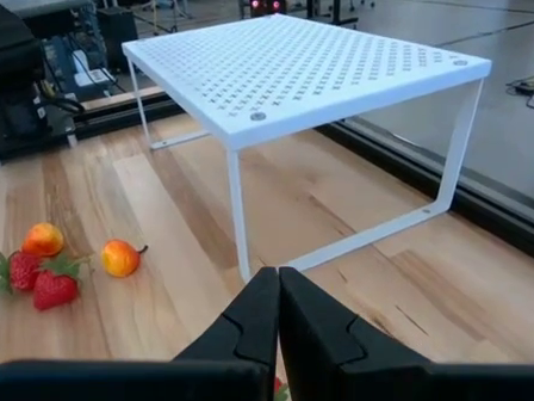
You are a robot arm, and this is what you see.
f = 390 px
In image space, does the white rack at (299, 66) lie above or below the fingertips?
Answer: above
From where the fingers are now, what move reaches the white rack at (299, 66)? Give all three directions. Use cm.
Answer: right 3.6, up 5.9, forward 24.9
